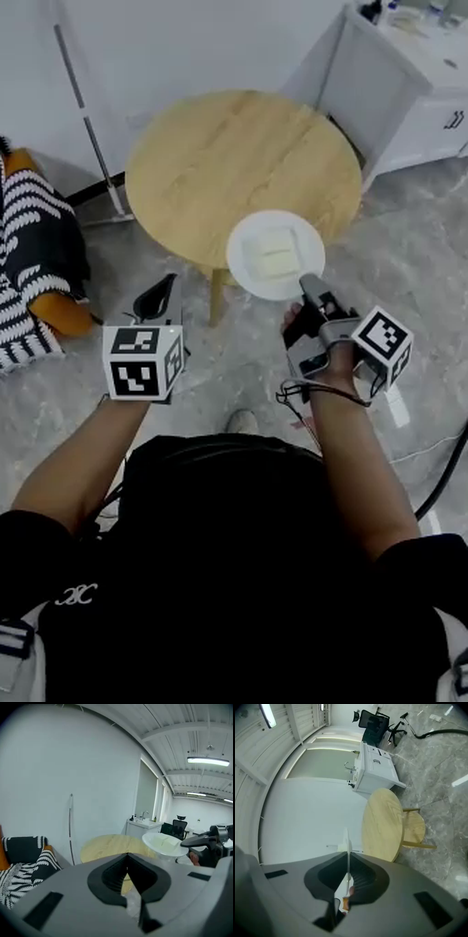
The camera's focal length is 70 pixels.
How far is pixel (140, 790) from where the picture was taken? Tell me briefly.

Maybe 166cm.

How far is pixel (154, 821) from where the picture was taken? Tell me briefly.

Maybe 173cm.

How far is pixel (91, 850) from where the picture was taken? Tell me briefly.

Maybe 48cm.

